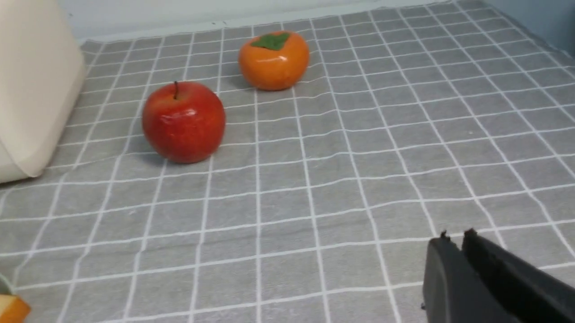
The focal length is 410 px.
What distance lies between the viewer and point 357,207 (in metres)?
0.357

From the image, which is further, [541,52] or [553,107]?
[541,52]

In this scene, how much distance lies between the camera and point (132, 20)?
0.693m

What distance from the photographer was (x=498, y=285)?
0.291 ft

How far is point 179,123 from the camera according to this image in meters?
0.377

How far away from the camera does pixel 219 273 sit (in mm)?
315

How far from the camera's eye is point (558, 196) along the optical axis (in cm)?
34.8

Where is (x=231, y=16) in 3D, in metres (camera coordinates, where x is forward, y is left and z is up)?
(0.697, 0.110, 0.261)

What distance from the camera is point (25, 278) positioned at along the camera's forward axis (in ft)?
1.066

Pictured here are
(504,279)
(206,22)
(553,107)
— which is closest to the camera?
(504,279)

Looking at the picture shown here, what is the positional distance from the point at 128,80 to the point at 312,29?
0.288 metres

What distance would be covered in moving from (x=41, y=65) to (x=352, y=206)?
351 millimetres

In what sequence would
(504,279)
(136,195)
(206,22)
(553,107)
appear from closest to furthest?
(504,279) < (136,195) < (553,107) < (206,22)

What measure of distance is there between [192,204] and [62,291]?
121 mm

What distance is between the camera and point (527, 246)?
31.2 centimetres

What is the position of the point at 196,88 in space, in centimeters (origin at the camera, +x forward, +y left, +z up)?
(40.1, 9.8, 7.9)

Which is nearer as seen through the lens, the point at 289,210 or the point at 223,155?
the point at 289,210

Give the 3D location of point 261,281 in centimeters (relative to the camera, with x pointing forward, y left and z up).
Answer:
(30.7, 2.6, -8.5)

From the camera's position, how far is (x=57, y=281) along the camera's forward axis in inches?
12.62

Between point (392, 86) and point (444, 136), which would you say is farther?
point (392, 86)

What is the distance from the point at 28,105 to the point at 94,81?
193mm

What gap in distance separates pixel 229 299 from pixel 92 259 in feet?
0.403

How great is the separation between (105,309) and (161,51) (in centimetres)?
43.5
